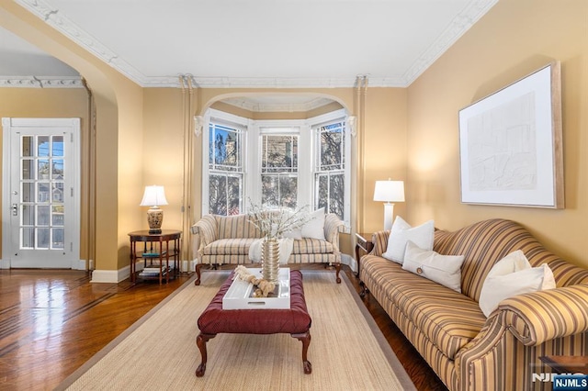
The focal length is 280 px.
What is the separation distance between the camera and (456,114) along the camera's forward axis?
3113 millimetres

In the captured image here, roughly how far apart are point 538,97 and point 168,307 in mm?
3854

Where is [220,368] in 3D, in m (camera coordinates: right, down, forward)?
(-0.53, 1.25, 2.06)

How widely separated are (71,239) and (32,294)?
1.18 m

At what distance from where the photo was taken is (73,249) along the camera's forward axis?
4.53 metres

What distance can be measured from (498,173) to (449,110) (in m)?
1.14

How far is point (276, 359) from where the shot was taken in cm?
218

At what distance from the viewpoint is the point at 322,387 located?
1861mm

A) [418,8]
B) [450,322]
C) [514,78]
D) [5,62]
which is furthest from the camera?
[5,62]

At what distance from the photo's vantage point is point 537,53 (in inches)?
82.0

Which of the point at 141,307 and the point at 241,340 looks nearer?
the point at 241,340

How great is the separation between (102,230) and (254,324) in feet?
10.6

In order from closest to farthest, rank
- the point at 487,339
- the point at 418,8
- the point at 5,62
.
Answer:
the point at 487,339, the point at 418,8, the point at 5,62

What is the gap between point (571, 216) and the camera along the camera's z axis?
1.86 m

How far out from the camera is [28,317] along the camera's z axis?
9.51 ft

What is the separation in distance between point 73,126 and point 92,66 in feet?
4.81

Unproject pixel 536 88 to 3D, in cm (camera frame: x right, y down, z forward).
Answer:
(172, -76, 202)

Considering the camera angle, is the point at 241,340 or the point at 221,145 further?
the point at 221,145

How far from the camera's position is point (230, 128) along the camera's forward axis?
5340mm

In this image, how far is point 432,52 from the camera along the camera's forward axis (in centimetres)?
354

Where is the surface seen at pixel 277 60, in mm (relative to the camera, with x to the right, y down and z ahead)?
(-217, -1826, 3838)

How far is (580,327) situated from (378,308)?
199cm
